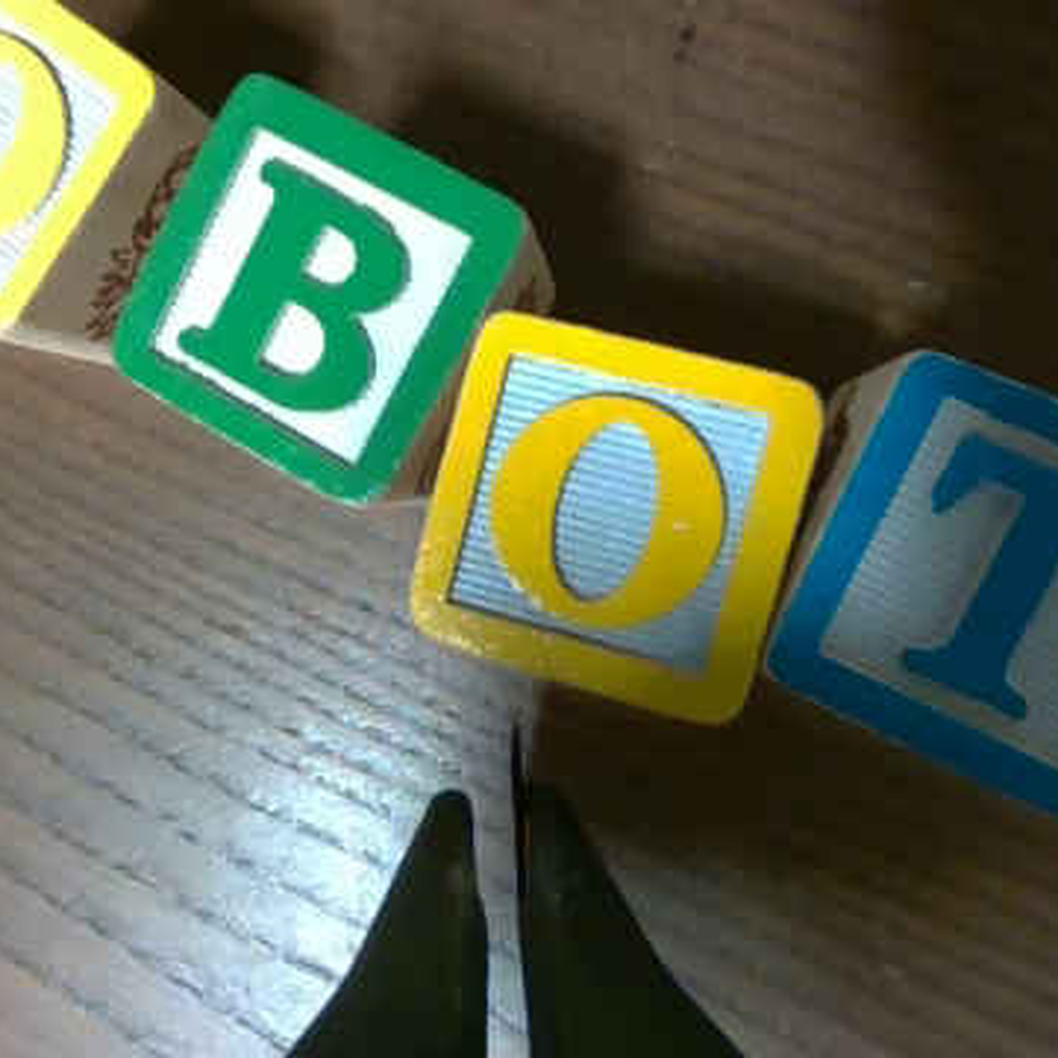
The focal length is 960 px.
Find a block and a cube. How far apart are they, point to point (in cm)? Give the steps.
Block: at (1030, 548), depth ≈ 7.5 cm
Cube: at (339, 260), depth ≈ 8.4 cm
Difference across the image ≈ 6.1 cm
Depth difference = 8.4 - 7.5 = 0.9 cm
Distance = sqrt(difference across the image^2 + depth difference^2) = sqrt(6.1^2 + 0.9^2) = 6.2 cm
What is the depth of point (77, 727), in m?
0.123
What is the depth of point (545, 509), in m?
0.082
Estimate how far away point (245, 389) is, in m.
0.086
